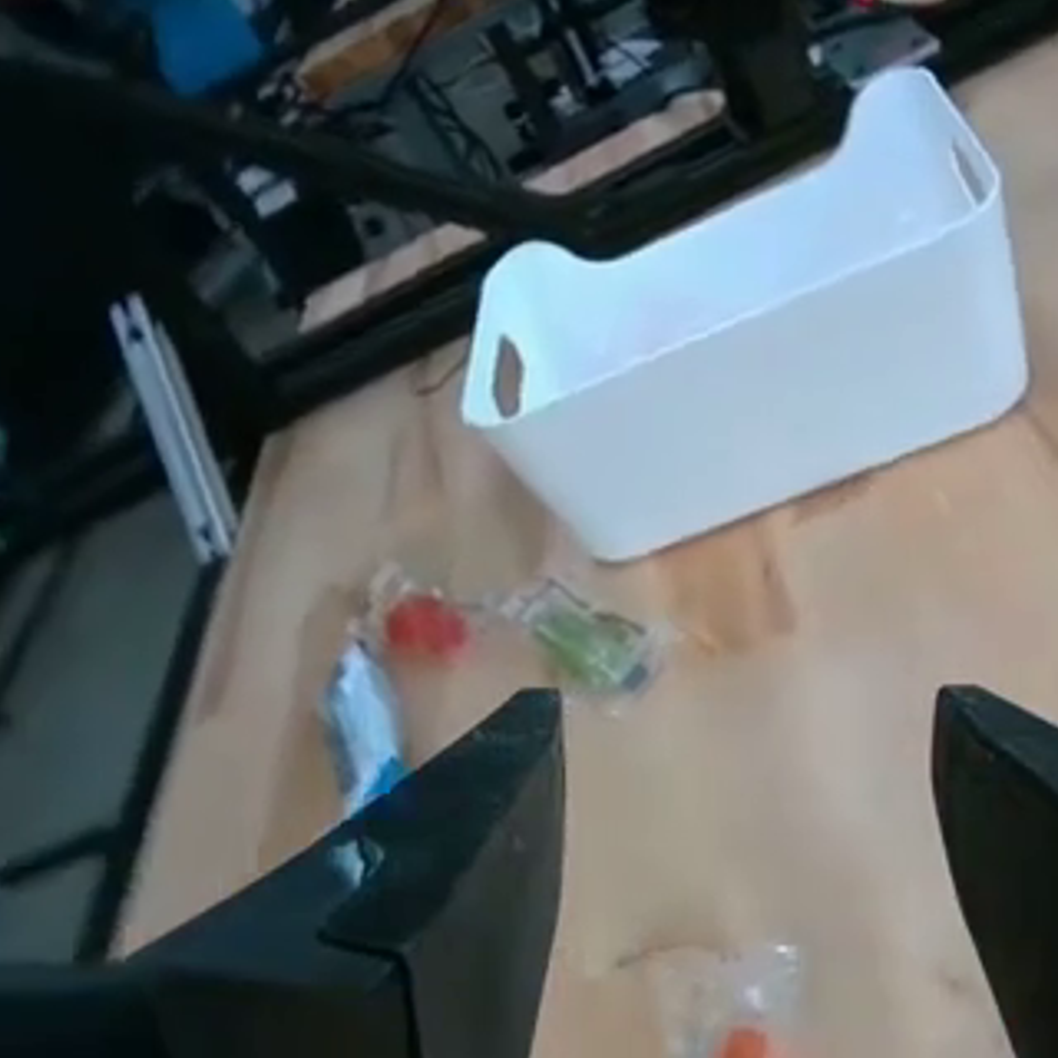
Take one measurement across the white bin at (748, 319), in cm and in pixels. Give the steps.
Physical size ~ 17.7 cm
Edge pixels: (502, 455), (1003, 214)
Size in pixels = sqrt((1003 - 502)**2 + (455 - 214)**2) = 556 px
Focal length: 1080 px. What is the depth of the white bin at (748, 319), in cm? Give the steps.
Distance = focal length * physical size / size in pixels = 1080 * 17.7 / 556 = 34.4 cm
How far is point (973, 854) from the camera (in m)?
0.096
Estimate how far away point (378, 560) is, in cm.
49.5
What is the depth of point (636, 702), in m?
0.359
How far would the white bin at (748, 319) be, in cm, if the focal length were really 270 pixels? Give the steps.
Distance = focal length * physical size / size in pixels = 270 * 17.7 / 556 = 8.6 cm
